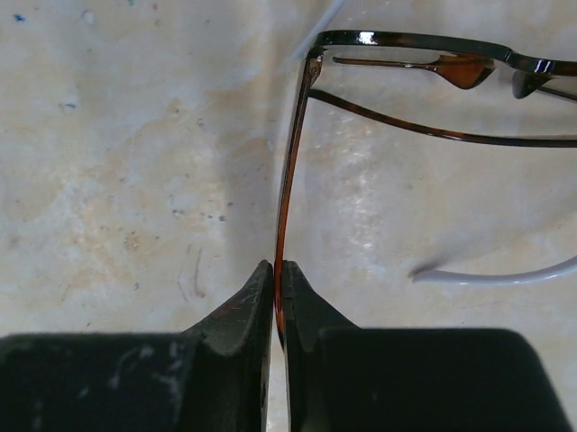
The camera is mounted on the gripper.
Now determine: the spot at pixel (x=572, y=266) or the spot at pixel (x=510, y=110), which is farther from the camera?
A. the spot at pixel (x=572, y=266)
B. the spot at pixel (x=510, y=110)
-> A
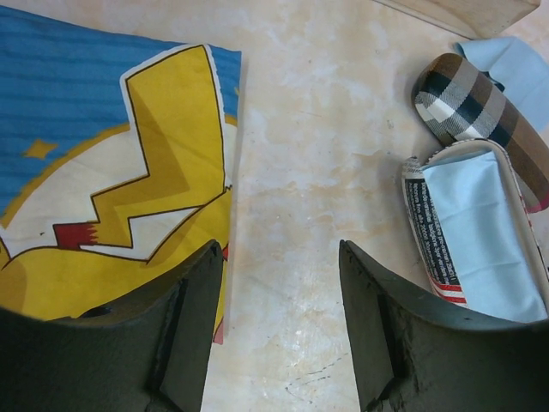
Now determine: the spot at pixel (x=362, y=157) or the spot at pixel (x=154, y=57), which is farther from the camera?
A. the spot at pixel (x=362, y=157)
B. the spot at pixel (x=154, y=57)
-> A
